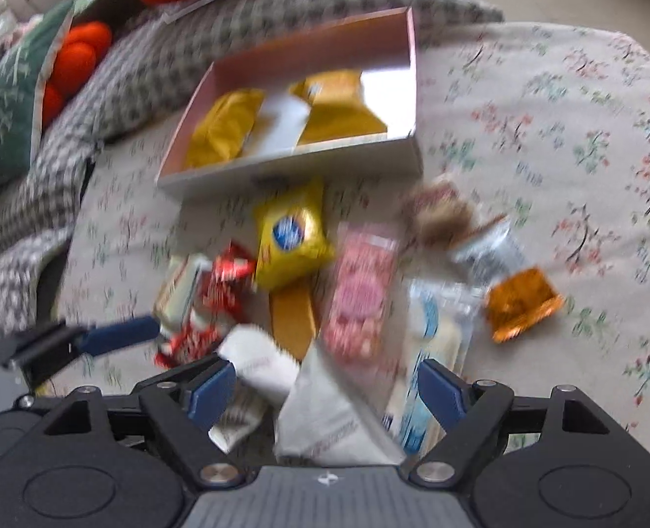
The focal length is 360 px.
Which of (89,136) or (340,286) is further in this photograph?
(89,136)

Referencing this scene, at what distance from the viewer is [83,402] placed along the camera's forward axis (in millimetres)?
73

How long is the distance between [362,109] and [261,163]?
0.296ft

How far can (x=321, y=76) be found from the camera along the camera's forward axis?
0.302m

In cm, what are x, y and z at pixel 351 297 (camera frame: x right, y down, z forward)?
(1.6, 2.0, 21.9)

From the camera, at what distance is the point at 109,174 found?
45.6cm

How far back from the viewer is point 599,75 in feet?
0.820

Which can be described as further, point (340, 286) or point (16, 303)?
point (16, 303)

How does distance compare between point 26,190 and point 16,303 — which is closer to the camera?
point 16,303

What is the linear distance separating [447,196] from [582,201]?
0.345ft

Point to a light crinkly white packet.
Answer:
[330,417]

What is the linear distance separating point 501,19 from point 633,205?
0.874 ft

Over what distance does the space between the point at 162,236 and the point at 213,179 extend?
0.096m

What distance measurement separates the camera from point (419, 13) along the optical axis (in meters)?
0.323

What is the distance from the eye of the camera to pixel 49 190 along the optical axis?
1.394 feet

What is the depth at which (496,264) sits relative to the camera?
207 millimetres

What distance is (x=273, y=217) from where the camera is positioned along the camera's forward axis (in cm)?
27.5

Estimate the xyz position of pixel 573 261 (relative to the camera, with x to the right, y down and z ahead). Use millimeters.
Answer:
(164, -4, 201)
